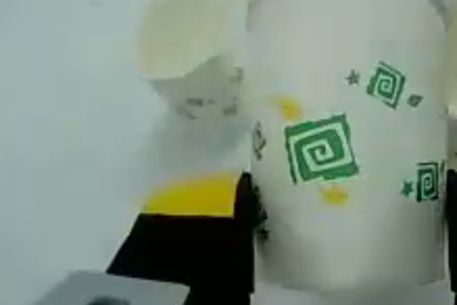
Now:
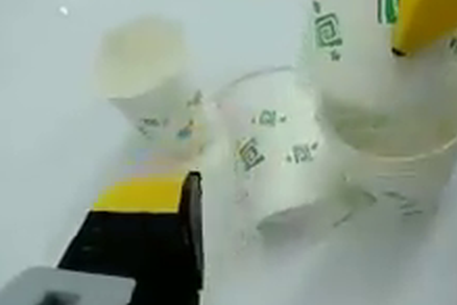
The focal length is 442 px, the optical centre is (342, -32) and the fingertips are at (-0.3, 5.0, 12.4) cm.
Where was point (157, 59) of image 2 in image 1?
[200, 35]
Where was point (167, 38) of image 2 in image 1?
[209, 12]
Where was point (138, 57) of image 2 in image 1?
[180, 34]
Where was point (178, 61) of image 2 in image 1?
[223, 35]
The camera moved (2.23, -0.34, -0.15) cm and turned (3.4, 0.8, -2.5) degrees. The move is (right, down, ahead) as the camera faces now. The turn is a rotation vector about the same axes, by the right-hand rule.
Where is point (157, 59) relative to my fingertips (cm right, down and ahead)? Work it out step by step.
Match in image 1: (200, 35)
Lens distortion: too large to triangulate
Estimated depth ≈ 24.7 cm
Right of the camera ≈ -11.2 cm
Down from the camera ≈ 5.5 cm
From the fingertips = (right, down, depth) - fingertips = (-11.2, 5.5, 24.7) - (-0.3, 5.0, 12.4) = (-10.9, 0.5, 12.3) cm
Between the fingers? no
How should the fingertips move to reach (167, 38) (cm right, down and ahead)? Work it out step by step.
Match in image 1: (209, 12)
Lens distortion: too large to triangulate
Estimated depth ≈ 26.1 cm
Right of the camera ≈ -11.0 cm
Down from the camera ≈ 4.4 cm
From the fingertips = (right, down, depth) - fingertips = (-11.0, 4.4, 26.1) - (-0.3, 5.0, 12.4) = (-10.7, -0.6, 13.7) cm
Between the fingers? no
